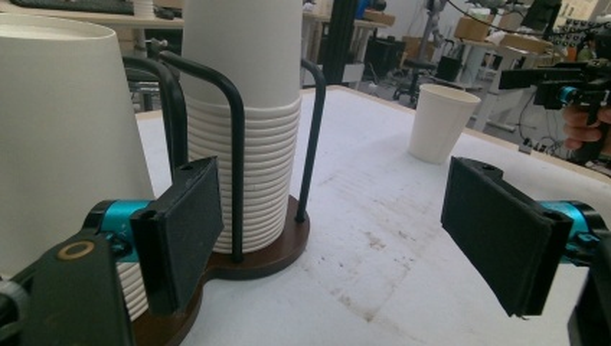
What's the actual width across the white paper cup at (x=446, y=104)?
A) 36 millimeters
B) 58 millimeters
B
I'd like the real length of the white paper cup at (x=446, y=104), please.
A) 101 millimeters
B) 178 millimeters
A
